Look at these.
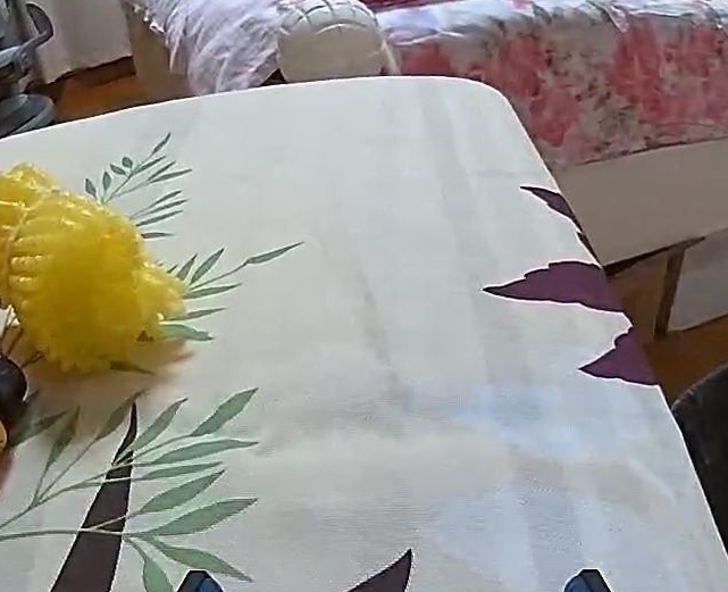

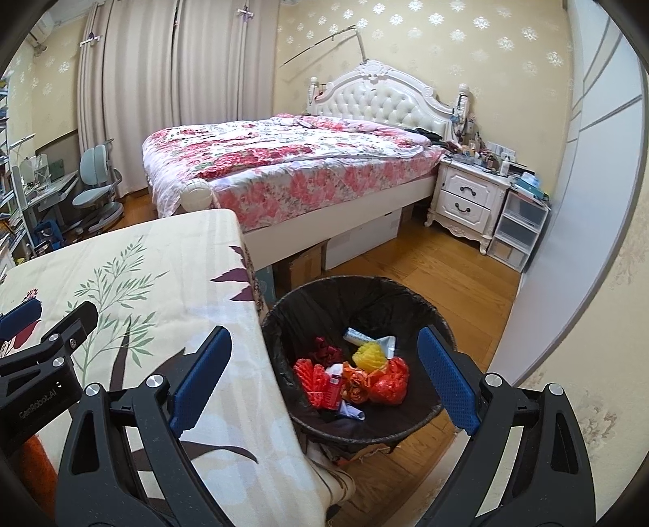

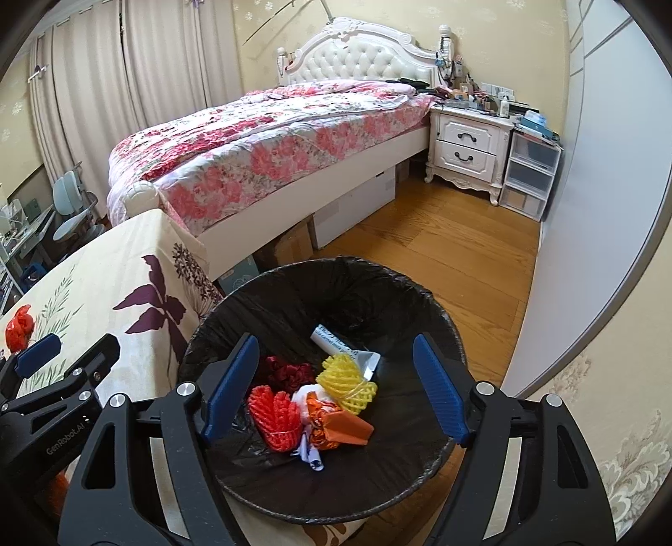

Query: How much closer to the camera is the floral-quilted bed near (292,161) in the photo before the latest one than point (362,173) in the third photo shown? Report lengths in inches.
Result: 11.3 in.
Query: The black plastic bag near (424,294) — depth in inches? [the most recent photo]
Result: 9.9 in.
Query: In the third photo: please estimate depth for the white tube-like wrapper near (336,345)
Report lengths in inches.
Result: 11.9 in.
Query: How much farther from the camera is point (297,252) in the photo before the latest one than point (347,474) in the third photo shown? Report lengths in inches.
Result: 34.6 in.
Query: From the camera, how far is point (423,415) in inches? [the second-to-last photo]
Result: 8.9 in.
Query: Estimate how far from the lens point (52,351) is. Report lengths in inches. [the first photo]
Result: 7.4 in.
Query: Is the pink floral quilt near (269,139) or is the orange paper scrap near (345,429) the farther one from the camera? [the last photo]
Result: The pink floral quilt.
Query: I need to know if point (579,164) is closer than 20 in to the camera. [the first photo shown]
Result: No.
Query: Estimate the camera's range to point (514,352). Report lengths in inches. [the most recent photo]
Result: 28.0 in.
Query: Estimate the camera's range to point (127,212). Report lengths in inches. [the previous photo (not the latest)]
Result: 74.9 in.
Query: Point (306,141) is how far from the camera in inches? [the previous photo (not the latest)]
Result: 41.2 in.
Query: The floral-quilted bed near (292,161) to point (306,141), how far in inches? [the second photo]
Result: 11.0 in.
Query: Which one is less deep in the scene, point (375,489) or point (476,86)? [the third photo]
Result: Point (375,489).
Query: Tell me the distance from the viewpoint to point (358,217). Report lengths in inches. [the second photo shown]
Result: 47.8 in.
